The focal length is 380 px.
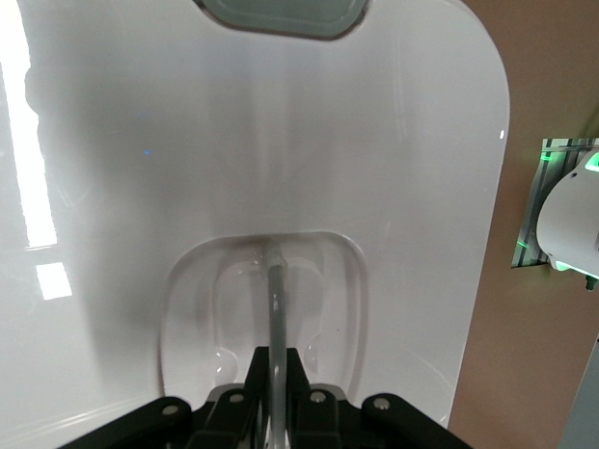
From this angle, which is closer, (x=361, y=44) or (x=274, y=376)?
(x=274, y=376)

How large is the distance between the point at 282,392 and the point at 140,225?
0.10 metres

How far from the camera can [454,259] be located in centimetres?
27.9

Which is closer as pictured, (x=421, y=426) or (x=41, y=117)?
(x=421, y=426)

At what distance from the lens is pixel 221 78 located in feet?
0.58

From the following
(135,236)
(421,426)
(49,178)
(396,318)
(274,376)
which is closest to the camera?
(421,426)

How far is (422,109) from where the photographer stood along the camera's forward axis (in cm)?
22.5

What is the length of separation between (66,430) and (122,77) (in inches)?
6.82

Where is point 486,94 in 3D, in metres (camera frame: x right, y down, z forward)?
(0.123, -0.085, 0.244)

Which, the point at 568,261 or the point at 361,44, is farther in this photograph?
the point at 568,261

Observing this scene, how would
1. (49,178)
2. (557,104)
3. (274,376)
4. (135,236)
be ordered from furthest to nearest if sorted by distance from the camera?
(557,104)
(135,236)
(49,178)
(274,376)

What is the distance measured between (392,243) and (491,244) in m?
0.35

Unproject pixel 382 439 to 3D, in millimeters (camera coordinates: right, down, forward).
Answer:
(22, 58, 100)

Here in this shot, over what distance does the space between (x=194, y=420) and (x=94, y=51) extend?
0.15m

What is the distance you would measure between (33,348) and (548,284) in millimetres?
675

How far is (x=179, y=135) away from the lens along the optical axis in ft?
0.58

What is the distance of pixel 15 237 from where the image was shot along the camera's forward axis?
16.0 centimetres

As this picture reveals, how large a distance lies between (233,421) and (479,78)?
0.24 meters

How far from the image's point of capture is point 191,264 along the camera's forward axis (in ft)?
0.64

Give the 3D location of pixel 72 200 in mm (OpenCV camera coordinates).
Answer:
(-102, -11, 167)

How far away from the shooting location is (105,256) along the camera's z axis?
17.9 cm

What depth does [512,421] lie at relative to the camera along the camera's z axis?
27.96 inches

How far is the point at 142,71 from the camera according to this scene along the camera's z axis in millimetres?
165
